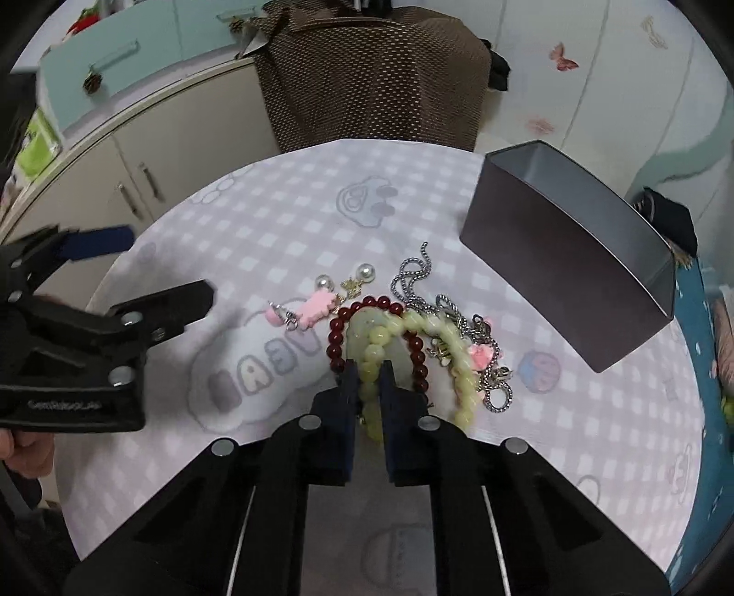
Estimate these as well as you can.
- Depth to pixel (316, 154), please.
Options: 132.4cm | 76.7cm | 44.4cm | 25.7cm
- 25.7cm
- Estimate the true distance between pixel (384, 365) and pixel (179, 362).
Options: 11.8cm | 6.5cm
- 11.8cm
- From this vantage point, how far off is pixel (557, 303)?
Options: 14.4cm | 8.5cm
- 14.4cm
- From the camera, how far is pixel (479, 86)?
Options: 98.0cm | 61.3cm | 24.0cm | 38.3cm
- 61.3cm
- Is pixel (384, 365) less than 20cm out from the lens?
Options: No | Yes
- Yes
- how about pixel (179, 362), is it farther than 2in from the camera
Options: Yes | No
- Yes
